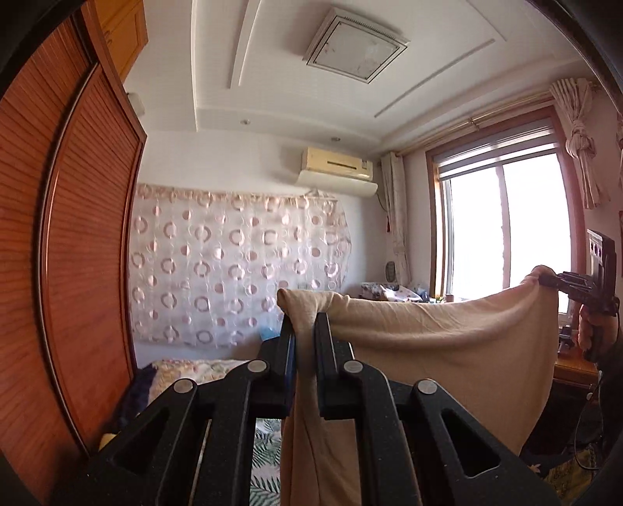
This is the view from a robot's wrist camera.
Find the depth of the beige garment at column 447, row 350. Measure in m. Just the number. 0.115
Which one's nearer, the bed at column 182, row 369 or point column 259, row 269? bed at column 182, row 369
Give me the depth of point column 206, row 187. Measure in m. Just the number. 1.935
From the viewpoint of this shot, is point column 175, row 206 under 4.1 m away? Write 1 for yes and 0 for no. 1
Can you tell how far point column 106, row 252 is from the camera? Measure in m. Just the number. 0.768
